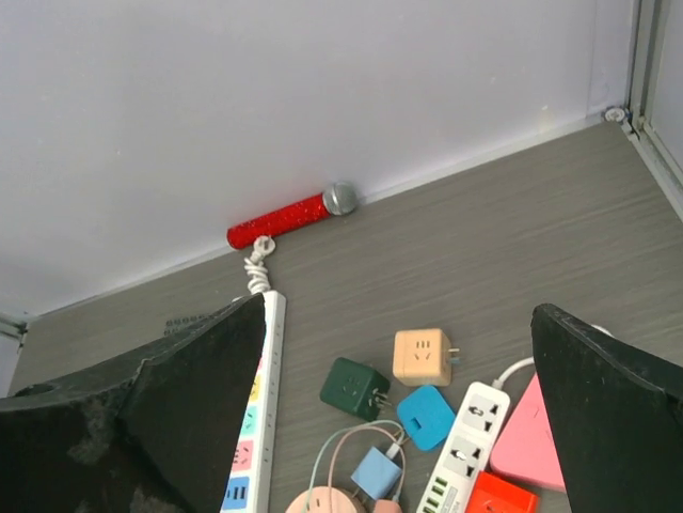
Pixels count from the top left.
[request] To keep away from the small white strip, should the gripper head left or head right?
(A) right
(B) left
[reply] (B)
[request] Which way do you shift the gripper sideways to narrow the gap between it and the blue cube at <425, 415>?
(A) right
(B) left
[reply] (A)
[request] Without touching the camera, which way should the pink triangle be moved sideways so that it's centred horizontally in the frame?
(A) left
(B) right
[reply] (A)
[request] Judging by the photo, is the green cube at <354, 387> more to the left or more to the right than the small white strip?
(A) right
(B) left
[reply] (B)
